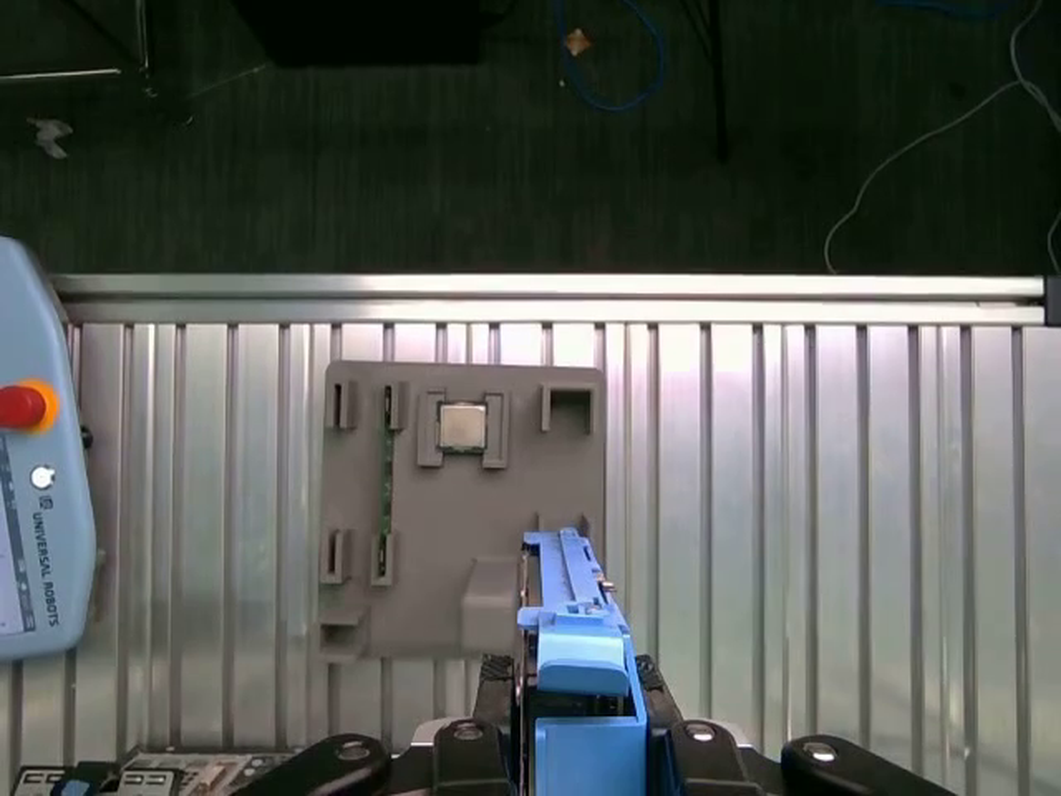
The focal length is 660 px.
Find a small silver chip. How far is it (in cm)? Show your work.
Location: (461, 422)
Edges: (438, 427), (486, 427)
Size in the image = 486 - 438 = 48 px
True size ≈ 3.4 cm
Distance from the camera = focal length · true size / size in the image = 660 · 3.4 / 48 = 46.8 cm
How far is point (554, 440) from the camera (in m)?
0.483
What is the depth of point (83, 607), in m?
0.453
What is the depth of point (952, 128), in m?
1.328
